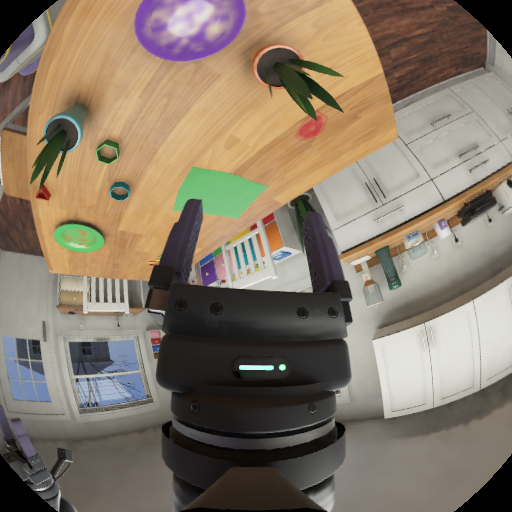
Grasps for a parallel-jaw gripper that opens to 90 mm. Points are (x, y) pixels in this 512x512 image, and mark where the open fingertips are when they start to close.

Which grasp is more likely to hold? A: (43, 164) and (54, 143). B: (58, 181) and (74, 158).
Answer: A

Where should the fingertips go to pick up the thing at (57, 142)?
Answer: [[33, 140], [66, 172]]

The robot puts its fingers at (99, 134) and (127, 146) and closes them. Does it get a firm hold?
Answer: No

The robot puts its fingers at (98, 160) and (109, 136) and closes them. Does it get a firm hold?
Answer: Yes

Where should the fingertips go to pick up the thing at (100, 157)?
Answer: [[93, 146], [123, 155]]

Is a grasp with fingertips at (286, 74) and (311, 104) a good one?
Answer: Yes

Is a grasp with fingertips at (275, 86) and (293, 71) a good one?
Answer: No

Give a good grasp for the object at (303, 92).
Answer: [[287, 102], [320, 79]]

